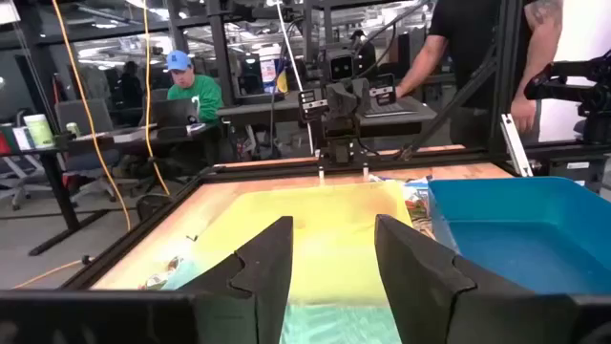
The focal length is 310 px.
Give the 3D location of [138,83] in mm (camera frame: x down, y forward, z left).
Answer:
(-953, 3188, 1759)

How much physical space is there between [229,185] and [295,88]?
771 millimetres

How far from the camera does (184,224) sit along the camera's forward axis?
573mm

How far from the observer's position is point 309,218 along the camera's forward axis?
0.503 m

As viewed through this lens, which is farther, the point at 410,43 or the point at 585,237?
the point at 410,43

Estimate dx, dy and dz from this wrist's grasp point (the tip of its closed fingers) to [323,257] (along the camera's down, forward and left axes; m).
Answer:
(0.065, 0.206, -0.005)

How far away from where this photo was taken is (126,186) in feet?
10.370

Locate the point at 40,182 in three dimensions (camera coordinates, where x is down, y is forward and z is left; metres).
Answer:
(0.077, 3.097, 2.713)

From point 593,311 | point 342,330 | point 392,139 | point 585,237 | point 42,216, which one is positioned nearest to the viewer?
point 593,311

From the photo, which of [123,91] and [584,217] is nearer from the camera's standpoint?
[584,217]

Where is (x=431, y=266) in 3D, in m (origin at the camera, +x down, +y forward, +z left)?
(0.020, 0.068, -0.027)

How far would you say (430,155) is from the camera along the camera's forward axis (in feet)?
2.633

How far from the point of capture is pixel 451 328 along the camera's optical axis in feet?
0.197

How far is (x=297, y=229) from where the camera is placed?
506 millimetres

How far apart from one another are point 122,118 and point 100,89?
439 mm

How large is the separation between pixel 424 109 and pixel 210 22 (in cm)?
83.3

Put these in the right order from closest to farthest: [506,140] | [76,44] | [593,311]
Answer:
[593,311] → [506,140] → [76,44]

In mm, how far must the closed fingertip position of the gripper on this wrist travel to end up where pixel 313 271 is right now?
229

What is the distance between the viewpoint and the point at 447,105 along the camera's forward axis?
72.2 centimetres

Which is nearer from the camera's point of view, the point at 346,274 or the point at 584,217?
the point at 346,274

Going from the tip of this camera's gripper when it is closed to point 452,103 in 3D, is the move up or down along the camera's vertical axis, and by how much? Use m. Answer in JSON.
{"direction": "up", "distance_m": 0.184}

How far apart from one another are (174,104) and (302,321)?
208.2 centimetres

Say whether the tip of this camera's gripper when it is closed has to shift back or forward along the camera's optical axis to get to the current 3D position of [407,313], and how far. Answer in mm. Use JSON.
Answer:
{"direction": "back", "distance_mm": 30}

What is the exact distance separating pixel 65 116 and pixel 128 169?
0.857 m

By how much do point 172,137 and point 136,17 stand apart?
217.6 cm

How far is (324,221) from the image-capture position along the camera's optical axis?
1.648 ft

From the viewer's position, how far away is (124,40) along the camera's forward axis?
10.249 feet
